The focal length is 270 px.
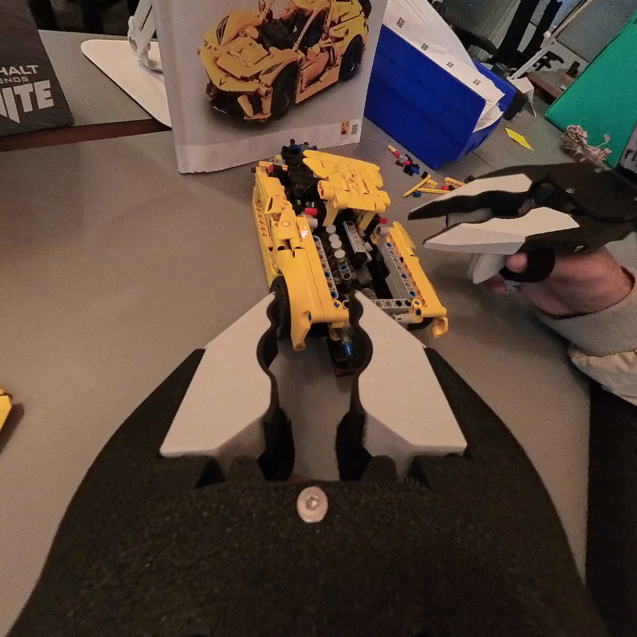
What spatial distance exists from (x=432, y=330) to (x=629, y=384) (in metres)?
0.217

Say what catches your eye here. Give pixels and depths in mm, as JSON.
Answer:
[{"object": "grey table", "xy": [120, 258], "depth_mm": 186}, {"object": "partly built yellow brick car", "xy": [330, 237], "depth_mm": 205}, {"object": "blue bin", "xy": [424, 103], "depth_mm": 386}]

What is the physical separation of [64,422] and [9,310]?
74 millimetres

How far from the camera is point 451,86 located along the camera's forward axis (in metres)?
0.355

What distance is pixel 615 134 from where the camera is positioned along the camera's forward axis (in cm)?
89.5

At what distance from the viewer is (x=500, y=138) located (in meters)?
0.658

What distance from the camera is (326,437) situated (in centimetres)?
17.2

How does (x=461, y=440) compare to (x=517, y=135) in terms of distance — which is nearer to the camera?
(x=461, y=440)

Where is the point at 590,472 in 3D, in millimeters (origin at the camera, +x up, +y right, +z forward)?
(-131, 231, 227)

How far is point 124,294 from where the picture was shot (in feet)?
0.573

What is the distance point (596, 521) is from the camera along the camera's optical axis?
0.201m

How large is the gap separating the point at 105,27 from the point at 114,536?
95.41 inches

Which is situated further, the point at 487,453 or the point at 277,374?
the point at 277,374

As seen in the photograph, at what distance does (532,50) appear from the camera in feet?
7.809

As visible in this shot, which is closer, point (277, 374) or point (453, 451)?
point (453, 451)

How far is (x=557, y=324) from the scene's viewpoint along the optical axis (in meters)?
0.282

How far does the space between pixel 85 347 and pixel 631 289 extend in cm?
41.6

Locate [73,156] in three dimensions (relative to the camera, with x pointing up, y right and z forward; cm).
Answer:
(13.0, -19.7, 21.4)
